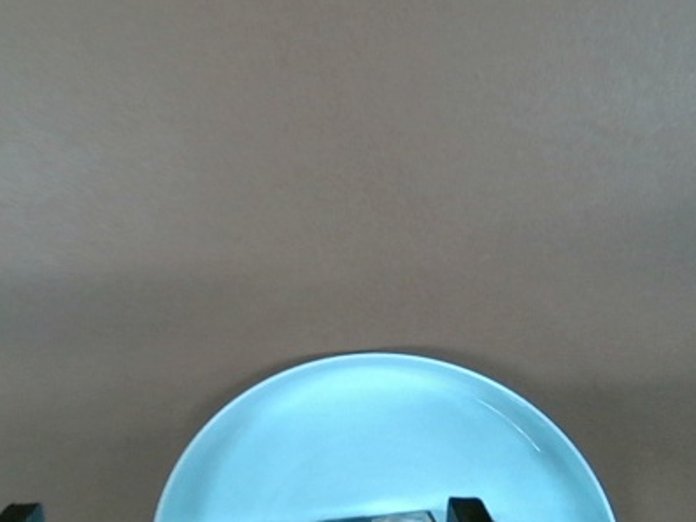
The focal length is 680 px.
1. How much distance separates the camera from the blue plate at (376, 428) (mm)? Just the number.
272
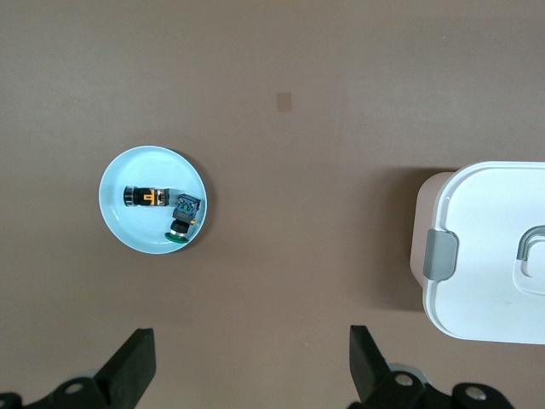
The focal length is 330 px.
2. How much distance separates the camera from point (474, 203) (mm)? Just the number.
398
